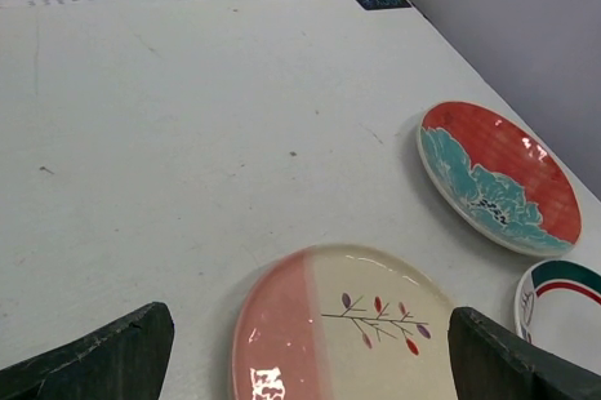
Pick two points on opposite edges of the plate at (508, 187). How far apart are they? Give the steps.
Actual size ≈ 21.2 cm
Edges: (430, 109), (569, 248)
Apparent size = √((569 − 430)² + (248 − 109)²) = 197 px
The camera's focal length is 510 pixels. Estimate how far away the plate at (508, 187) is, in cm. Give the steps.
Depth = focal length × actual size ÷ apparent size = 510 × 21.2 ÷ 197 = 54.9 cm
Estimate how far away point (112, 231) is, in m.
0.35
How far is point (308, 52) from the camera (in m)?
0.57
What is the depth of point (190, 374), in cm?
32.2
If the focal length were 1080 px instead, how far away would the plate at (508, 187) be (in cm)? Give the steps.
Depth = focal length × actual size ÷ apparent size = 1080 × 21.2 ÷ 197 = 116.2 cm
